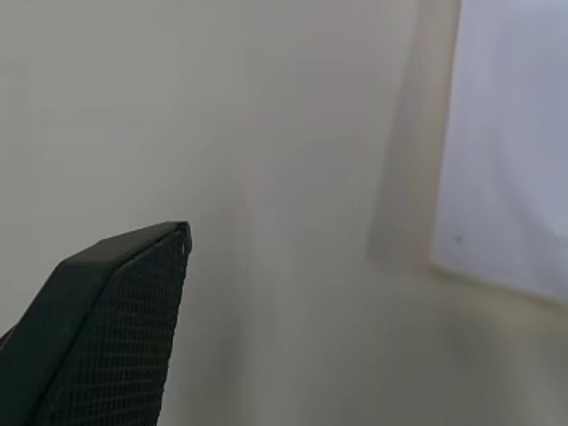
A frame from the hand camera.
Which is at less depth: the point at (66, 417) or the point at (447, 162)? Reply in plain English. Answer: It looks like the point at (66, 417) is nearer.
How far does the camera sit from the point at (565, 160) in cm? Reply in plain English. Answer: Roughly 19.6 cm.
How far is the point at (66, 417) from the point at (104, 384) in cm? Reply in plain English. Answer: Looks like 0.7 cm.
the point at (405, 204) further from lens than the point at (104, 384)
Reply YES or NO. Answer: YES
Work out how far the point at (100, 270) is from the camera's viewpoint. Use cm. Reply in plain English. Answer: Its depth is about 7.6 cm.
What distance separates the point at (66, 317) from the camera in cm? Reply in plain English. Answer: Looks like 6.9 cm.
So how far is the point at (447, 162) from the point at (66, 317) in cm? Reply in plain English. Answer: Around 14.6 cm.
